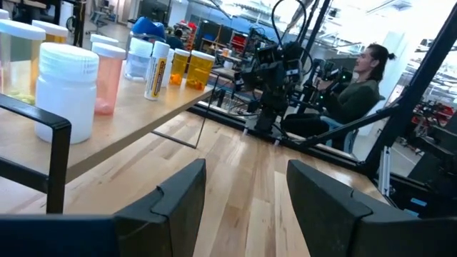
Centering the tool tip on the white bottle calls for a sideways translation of 11 cm to the left.
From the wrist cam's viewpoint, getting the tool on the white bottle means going up.
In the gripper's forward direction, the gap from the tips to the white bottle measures 4 cm.
